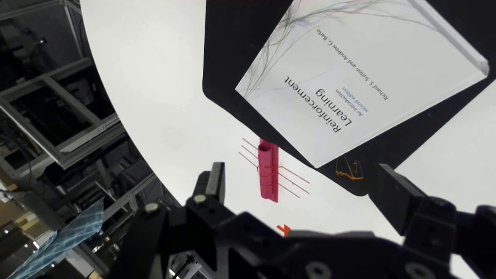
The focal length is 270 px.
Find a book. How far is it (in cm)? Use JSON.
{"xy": [362, 60], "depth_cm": 29.3}
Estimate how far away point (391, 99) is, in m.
0.298
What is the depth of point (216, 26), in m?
0.440
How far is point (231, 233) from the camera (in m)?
0.089
